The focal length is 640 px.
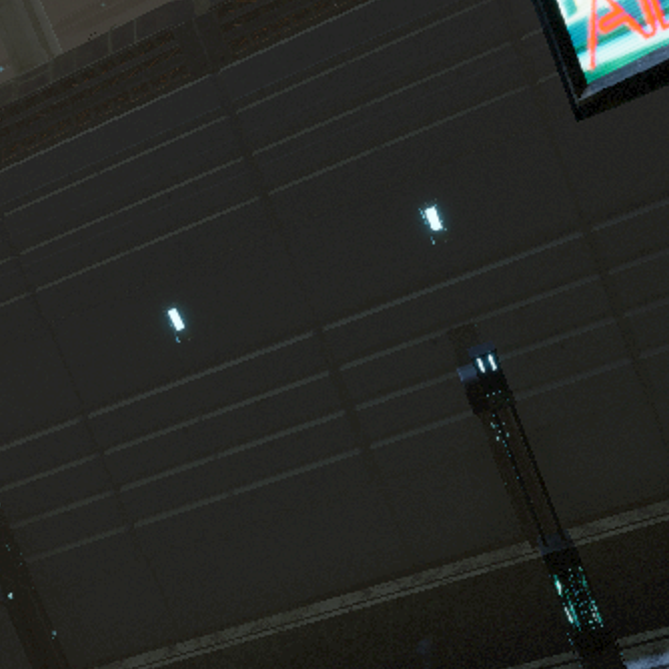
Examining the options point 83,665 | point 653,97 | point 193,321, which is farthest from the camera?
point 83,665

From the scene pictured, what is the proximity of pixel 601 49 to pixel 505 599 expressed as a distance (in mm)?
12555

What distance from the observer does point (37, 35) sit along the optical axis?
57.9 feet

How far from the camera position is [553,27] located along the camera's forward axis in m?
2.31

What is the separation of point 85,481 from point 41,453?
1.26 metres

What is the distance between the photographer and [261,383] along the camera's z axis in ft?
47.5

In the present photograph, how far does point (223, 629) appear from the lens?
15.9 metres

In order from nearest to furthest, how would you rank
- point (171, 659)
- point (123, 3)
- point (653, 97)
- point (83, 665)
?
point (653, 97) < point (171, 659) < point (83, 665) < point (123, 3)

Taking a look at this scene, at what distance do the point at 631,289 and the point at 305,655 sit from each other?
9.98 m

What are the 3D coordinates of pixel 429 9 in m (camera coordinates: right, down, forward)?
(1.92, -6.62, 12.41)

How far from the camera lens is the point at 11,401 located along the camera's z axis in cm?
1557

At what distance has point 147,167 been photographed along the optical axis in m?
13.8

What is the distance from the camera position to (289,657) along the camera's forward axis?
45.6 ft

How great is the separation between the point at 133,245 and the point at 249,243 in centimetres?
271

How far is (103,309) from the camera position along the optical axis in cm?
1480

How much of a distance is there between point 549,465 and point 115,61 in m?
13.1

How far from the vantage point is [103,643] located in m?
16.6

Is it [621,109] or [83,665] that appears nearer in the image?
[621,109]

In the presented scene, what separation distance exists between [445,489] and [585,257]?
589cm

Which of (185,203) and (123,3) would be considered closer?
(185,203)

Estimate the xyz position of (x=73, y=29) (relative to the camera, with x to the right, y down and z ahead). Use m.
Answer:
(-10.81, -12.67, 25.10)

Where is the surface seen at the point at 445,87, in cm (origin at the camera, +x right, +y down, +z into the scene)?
(226, -510, 1270)

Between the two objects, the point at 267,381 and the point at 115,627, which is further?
the point at 115,627
